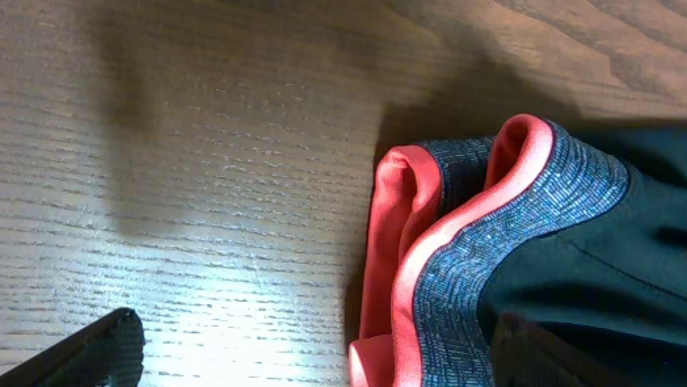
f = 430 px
Input: How far from the tips of my gripper is the black fabric at <618, 281>?
Output: about 6.2 in
